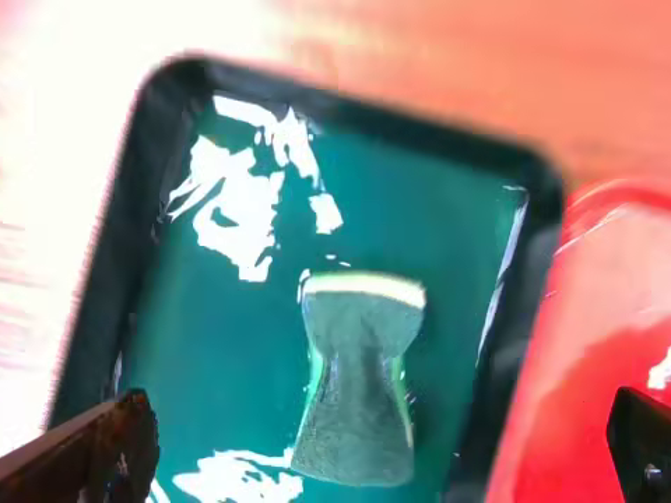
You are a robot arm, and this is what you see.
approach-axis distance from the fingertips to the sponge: 9 centimeters
